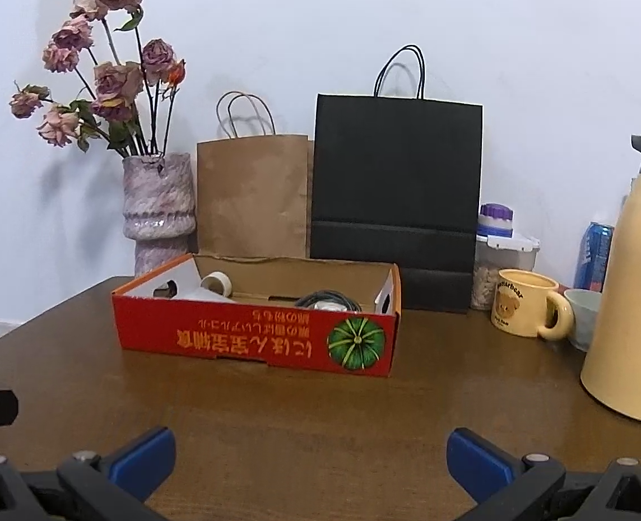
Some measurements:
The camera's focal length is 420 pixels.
Operator: So how far is point (309, 280) from point (229, 414) in inches? Roughly is fine.
Robot: Just about 13 inches.
Operator: Looking at this photo, what's the depth of point (345, 278) in inches? Roughly is fine.
Robot: I'd say 25 inches.
Operator: Looking at this photo, what's the depth of point (127, 112) in inches? Roughly is fine.
Robot: I'd estimate 23 inches.
Operator: What distance separates point (229, 414) from the camera in inches? Roughly is fine.
Robot: 14 inches, roughly.
Operator: Compare the depth of point (186, 84) and point (119, 502); which is closer to the camera?
Robot: Going with point (119, 502).
